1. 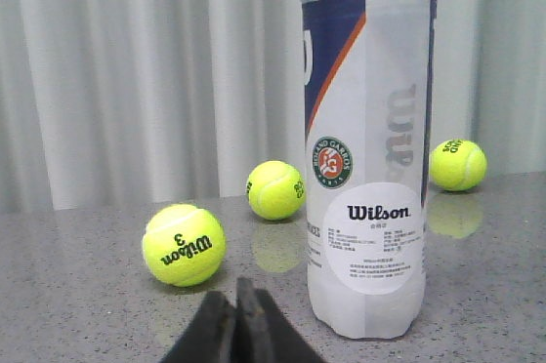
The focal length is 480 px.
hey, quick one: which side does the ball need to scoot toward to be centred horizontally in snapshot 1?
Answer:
Right
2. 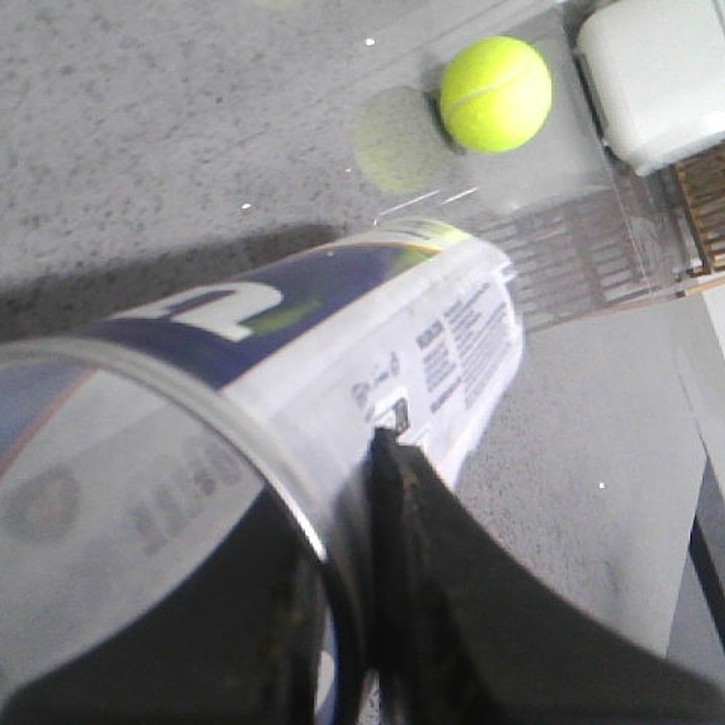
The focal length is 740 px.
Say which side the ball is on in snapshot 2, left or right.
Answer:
Right
